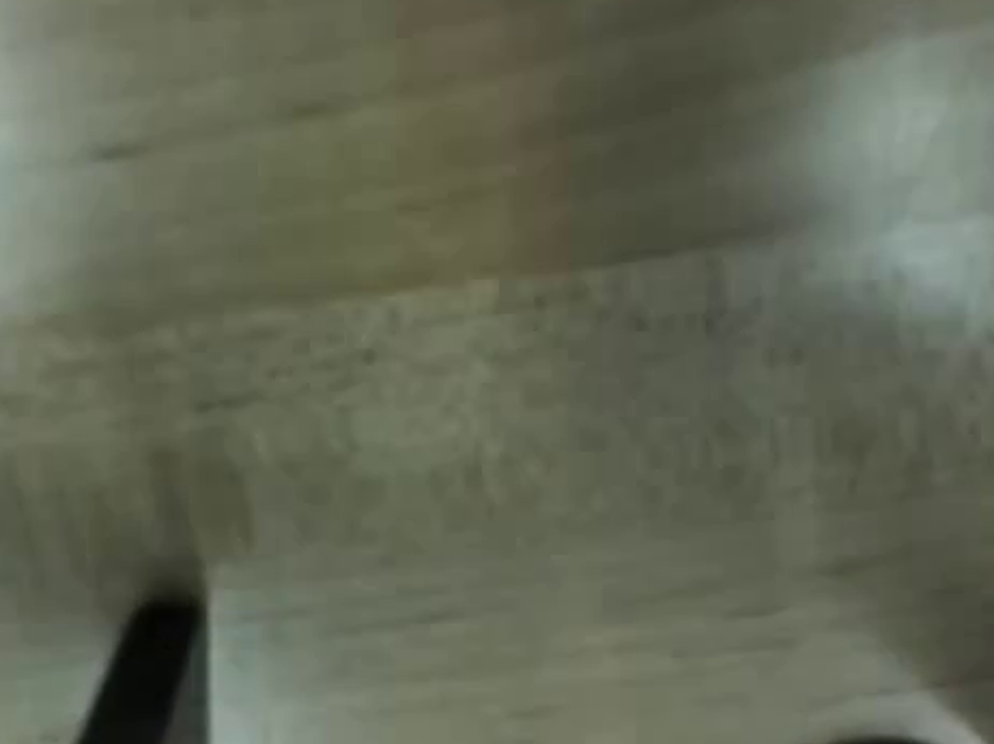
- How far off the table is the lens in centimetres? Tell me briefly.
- The camera is at 14.1 cm.
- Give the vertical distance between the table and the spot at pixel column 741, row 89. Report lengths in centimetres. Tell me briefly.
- It's 0.0 cm up.
